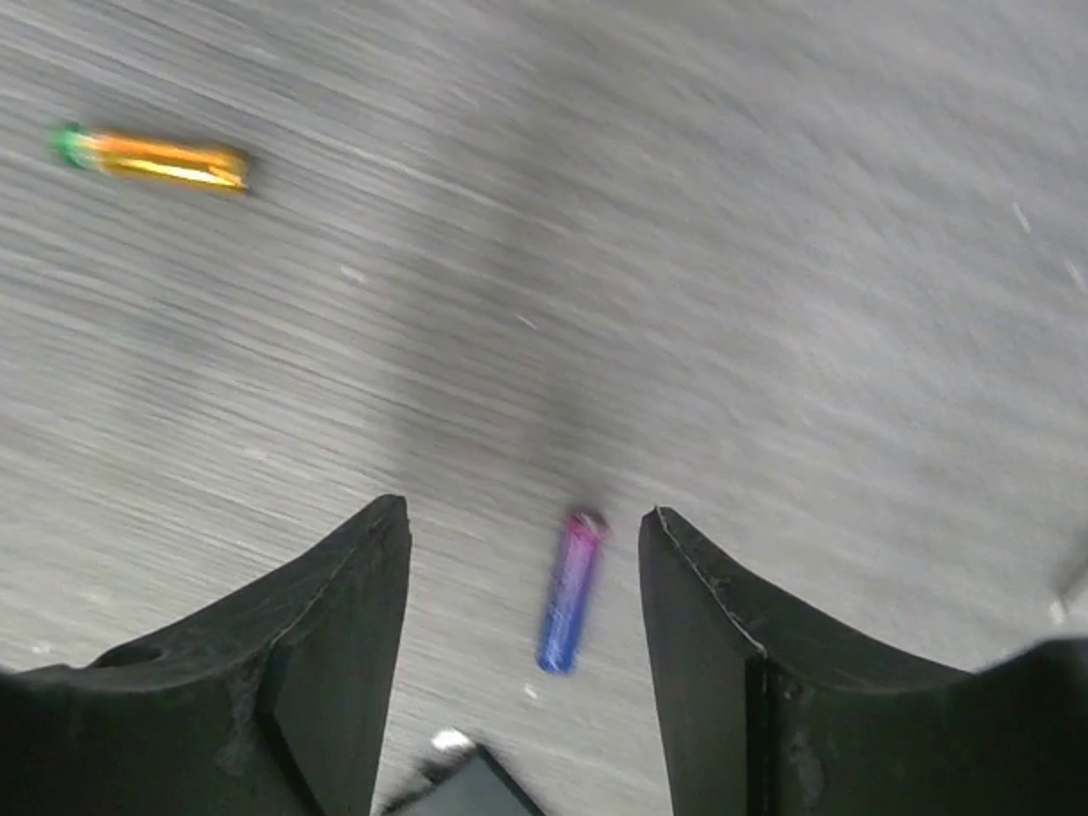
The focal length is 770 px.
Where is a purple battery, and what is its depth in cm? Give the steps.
Position in the image: (582, 534)
Endpoints: (550, 670), (589, 513)
Size in pixels = sqrt((589 - 550)^2 + (670 - 513)^2) = 162 px
True size: about 4.5 cm
Distance = focal length * true size / size in pixels = 770 * 4.5 / 162 = 21.4 cm
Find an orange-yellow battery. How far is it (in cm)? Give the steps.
Position in the image: (205, 168)
Endpoints: (54, 143), (246, 172)
Size in pixels = sqrt((246 - 54)^2 + (172 - 143)^2) = 194 px
True size: about 4.6 cm
Distance = focal length * true size / size in pixels = 770 * 4.6 / 194 = 18.3 cm
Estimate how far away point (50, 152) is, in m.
0.182
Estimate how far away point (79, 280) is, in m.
0.189
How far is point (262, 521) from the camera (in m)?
0.203
